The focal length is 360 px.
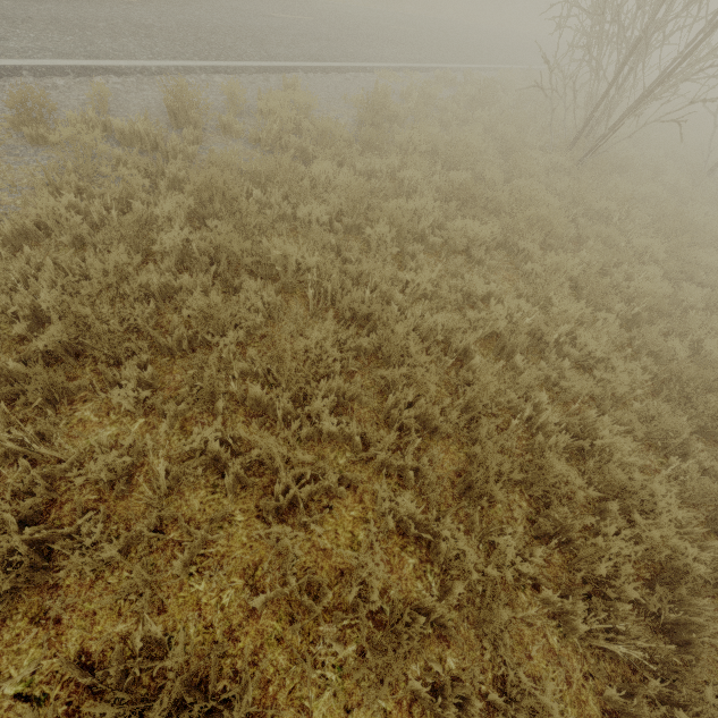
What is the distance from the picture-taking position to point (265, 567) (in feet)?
8.04

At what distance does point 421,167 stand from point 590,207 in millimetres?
3825

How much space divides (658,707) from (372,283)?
411 cm

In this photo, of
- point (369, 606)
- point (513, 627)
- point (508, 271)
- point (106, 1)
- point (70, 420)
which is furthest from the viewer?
point (106, 1)

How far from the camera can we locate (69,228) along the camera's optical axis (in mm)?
4124

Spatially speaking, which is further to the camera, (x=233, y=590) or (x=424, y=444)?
(x=424, y=444)

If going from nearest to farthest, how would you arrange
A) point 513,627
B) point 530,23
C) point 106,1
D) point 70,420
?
point 513,627 → point 70,420 → point 106,1 → point 530,23

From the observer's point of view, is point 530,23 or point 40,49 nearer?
point 40,49

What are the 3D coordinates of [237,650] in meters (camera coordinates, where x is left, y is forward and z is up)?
(0.79, 2.37, -1.90)

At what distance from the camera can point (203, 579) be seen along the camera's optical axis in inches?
101

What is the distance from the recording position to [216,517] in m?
2.70

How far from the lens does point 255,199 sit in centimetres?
491

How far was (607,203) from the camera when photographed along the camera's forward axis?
7.69 metres

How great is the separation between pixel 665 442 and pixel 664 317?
2.98 m

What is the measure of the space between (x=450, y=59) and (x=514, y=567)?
56.9ft

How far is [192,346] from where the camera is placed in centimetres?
373

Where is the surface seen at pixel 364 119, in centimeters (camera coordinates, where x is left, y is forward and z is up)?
(-12, 775, 510)

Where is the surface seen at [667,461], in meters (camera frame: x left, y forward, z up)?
(-3.58, 4.20, -1.18)

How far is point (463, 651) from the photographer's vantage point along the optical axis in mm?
2619

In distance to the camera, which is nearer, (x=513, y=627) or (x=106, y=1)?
(x=513, y=627)

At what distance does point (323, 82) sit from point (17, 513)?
10.8 metres

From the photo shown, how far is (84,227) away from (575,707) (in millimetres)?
6306

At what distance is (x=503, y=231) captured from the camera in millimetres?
6335
